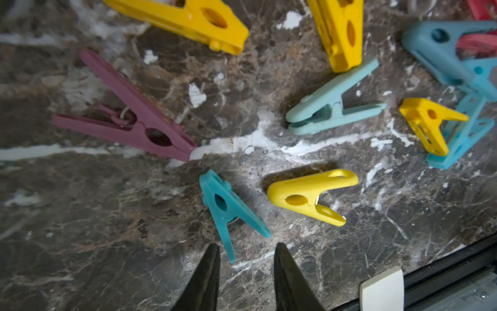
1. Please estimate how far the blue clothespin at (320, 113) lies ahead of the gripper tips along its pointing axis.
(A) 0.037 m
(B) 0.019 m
A
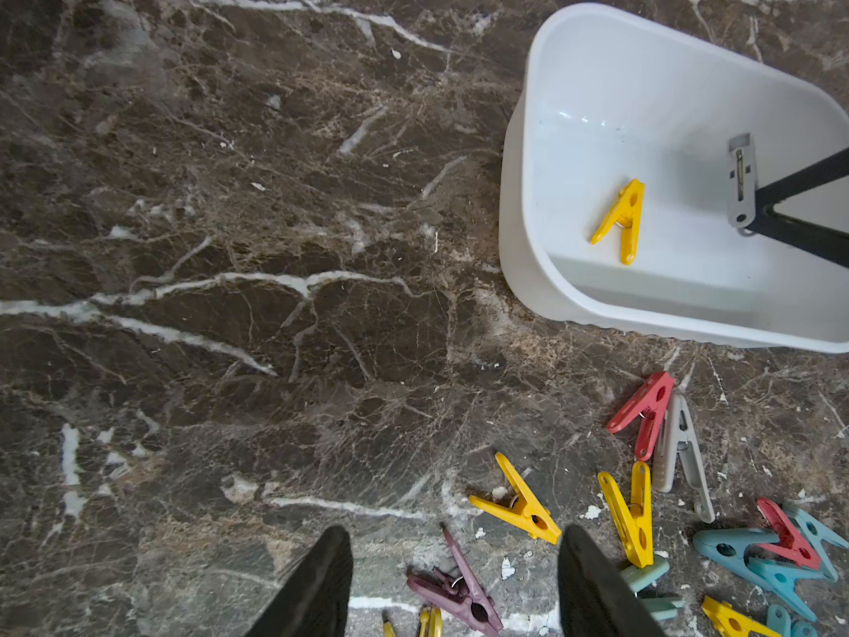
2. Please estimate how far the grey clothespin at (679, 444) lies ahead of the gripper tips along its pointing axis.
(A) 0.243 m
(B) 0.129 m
B
